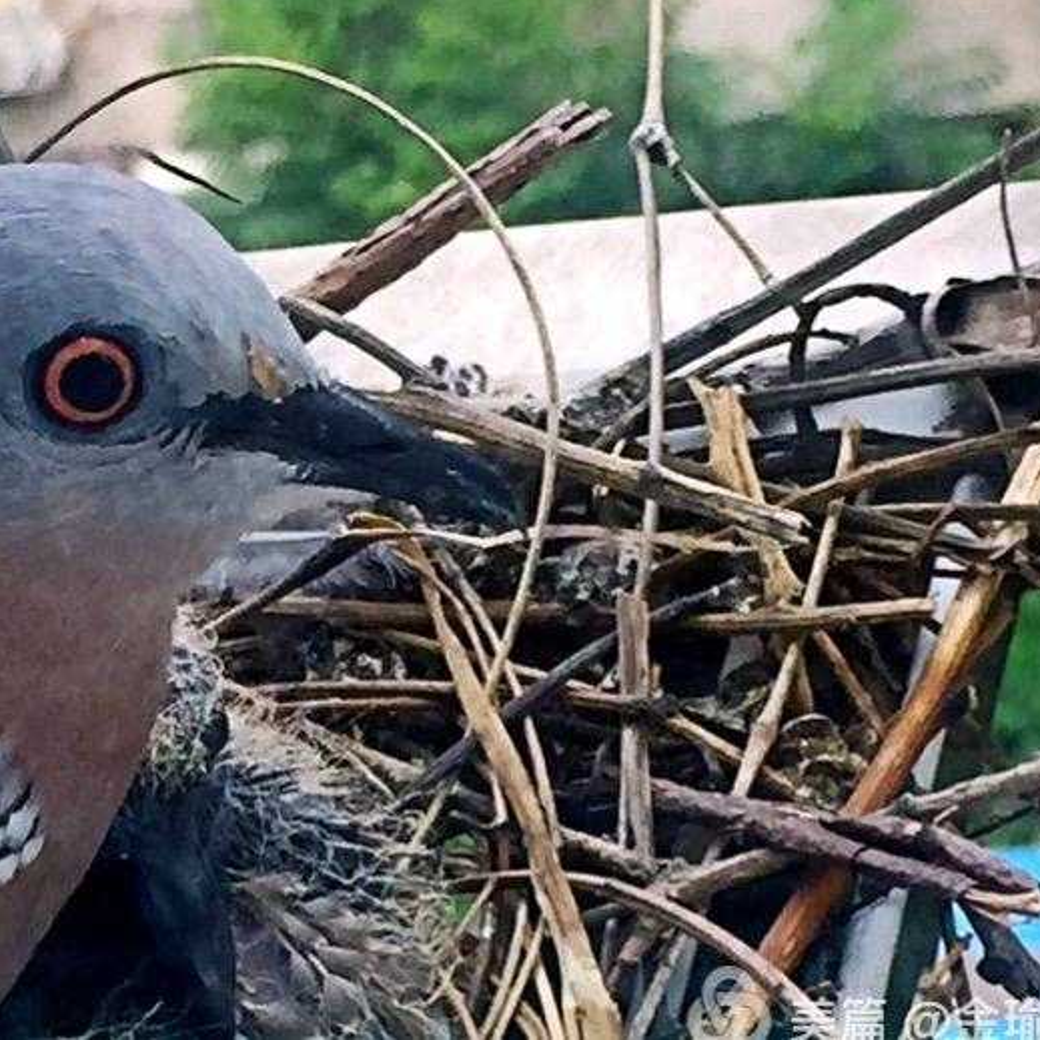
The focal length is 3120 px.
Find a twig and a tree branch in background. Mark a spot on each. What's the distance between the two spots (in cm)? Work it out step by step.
Twig: pixel (532, 826), depth: about 20.0 cm
Tree branch in background: pixel (445, 213), depth: about 21.9 cm
Offset in the image plane: about 4.1 cm
Depth offset = 21.9 - 20.0 = 1.9 cm
Total distance = sqrt(offset in the image plane^2 + depth offset^2) = sqrt(4.1^2 + 1.9^2) = 4.5 cm
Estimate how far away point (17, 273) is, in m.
0.142
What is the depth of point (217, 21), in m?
0.234
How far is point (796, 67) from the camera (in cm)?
24.2
